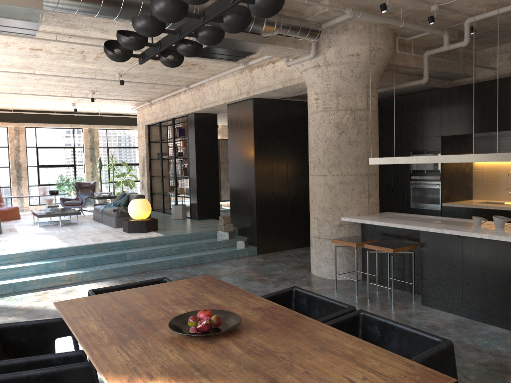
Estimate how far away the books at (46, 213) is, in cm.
1019.5
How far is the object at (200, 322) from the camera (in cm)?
266.7
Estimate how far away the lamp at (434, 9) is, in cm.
587.9
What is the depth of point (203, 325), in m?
2.557
